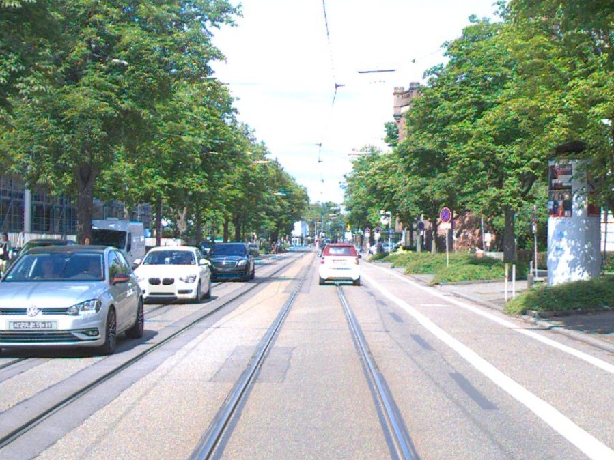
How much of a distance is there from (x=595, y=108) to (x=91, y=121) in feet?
54.6

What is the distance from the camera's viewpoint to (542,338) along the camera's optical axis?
62.3 ft

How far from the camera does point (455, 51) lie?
47.0m

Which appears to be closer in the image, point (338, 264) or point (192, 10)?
point (192, 10)

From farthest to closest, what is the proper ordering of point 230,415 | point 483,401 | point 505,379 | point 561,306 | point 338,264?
point 338,264 → point 561,306 → point 505,379 → point 483,401 → point 230,415

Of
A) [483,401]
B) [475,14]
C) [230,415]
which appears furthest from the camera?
[475,14]

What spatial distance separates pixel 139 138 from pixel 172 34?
6770mm

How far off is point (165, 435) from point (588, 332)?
1309cm

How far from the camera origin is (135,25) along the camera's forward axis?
39560 millimetres

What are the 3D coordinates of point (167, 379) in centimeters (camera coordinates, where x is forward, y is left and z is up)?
(1219, 154, -157)

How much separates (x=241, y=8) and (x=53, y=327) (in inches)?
1060

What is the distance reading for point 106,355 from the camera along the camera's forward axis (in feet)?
49.1

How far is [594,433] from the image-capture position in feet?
29.7

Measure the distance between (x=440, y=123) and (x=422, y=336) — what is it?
2870cm

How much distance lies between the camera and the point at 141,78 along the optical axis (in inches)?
1457

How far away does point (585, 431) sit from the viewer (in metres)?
9.11

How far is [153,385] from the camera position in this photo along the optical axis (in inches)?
462

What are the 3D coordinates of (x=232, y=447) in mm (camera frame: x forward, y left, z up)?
(8265, 558, -1554)

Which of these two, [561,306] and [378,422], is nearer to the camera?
[378,422]

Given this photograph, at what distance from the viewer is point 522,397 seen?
11.2 metres

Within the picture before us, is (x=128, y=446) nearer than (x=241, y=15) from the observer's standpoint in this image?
Yes

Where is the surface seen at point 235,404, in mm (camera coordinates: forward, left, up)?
(10360, 667, -1564)

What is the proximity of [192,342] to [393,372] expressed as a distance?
477cm
